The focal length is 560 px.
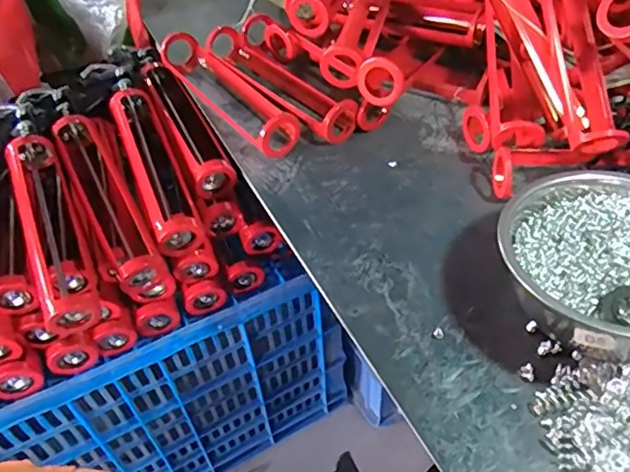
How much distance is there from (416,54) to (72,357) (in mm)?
581

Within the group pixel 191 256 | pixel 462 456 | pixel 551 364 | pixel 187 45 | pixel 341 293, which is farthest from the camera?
pixel 187 45

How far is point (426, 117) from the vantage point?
2.267 ft

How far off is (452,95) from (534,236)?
0.272 meters

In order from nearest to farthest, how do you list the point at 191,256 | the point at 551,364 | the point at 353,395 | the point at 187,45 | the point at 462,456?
the point at 462,456 < the point at 551,364 < the point at 191,256 < the point at 187,45 < the point at 353,395

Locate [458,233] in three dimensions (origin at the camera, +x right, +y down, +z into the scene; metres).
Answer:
(0.146, -0.003, 0.562)

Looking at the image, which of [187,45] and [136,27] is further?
[136,27]

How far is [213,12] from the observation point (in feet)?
3.035

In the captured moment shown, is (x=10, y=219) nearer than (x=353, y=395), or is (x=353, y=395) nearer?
(x=10, y=219)

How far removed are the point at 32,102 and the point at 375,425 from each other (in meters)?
0.746

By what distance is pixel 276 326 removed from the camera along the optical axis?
0.794 metres

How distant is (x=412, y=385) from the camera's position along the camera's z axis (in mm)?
453

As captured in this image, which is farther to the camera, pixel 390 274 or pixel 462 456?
pixel 390 274

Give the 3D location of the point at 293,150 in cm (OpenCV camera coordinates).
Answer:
(-2.5, -10.0, 66.1)

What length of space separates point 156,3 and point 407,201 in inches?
22.33

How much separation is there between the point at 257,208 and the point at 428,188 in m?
0.230

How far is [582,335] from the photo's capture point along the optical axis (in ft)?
1.376

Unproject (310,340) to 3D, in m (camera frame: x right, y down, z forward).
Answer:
(-0.006, 0.157, 0.849)

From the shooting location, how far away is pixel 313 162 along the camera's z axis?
2.140ft

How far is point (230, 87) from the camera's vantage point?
759mm

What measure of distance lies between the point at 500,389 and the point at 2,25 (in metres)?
0.845

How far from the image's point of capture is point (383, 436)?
3.296ft

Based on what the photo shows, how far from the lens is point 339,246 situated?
55.5 cm
